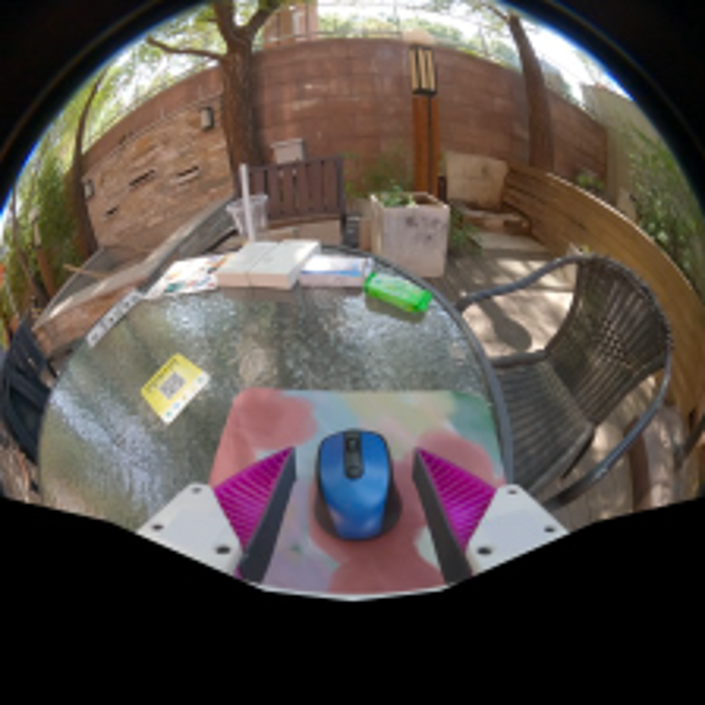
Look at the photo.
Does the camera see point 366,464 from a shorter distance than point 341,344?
yes
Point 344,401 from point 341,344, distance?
0.079m
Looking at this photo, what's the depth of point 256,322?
0.356m
